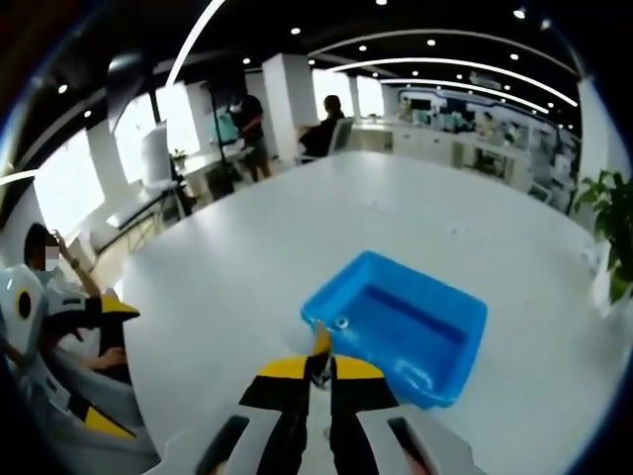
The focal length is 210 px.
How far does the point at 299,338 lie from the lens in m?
0.231

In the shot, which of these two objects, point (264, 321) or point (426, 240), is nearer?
point (264, 321)

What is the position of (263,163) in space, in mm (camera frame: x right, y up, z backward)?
(-656, 1046, -2289)

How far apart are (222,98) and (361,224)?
1.670m

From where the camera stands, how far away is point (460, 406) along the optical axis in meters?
0.131

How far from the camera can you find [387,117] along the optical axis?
4.567 meters

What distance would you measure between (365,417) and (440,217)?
1.521ft

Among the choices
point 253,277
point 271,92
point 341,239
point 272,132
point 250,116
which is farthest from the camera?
point 272,132

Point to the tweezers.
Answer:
[320,342]

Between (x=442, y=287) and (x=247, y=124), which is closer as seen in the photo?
(x=442, y=287)

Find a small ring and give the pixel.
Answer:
[341, 323]

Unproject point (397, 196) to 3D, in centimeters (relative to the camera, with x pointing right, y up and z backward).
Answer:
(20.6, 14.5, -51.2)

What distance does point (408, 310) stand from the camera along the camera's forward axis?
23.6cm

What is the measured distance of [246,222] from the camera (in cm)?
49.0

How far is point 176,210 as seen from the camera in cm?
168.6

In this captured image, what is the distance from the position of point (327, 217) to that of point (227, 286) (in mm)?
255

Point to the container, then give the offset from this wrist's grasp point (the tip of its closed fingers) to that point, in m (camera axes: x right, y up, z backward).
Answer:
(401,332), offset (0.091, -0.031, -0.091)

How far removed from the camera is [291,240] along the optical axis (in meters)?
0.397

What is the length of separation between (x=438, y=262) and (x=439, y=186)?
379 mm

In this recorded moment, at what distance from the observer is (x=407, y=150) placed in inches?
84.32
